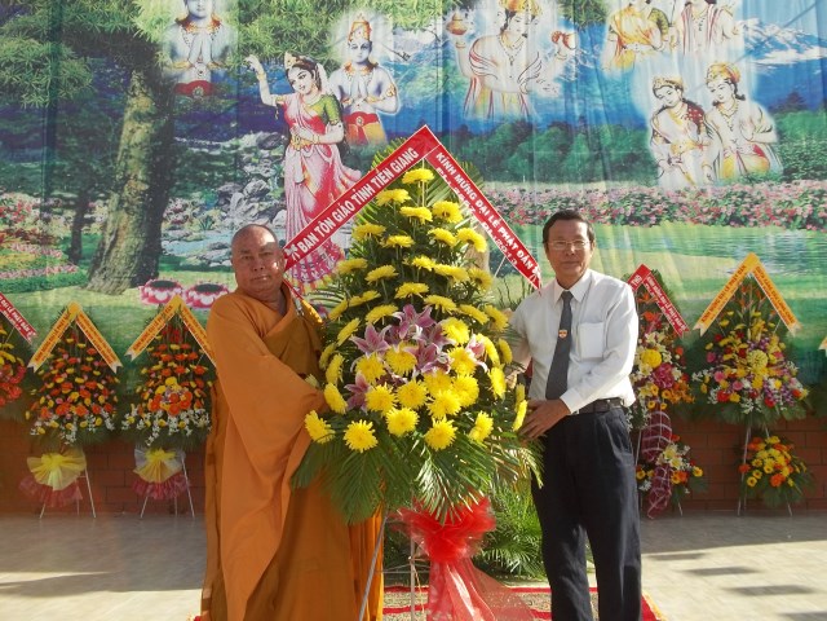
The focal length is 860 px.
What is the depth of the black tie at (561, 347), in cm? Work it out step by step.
Edge pixels: (570, 292), (555, 399)
True span ≈ 34.4 cm
Span in the image = √((570 - 555)² + (399 - 292)²) = 108 px
Distance = focal length · true span / span in the image = 860 · 34.4 / 108 = 273.9 cm
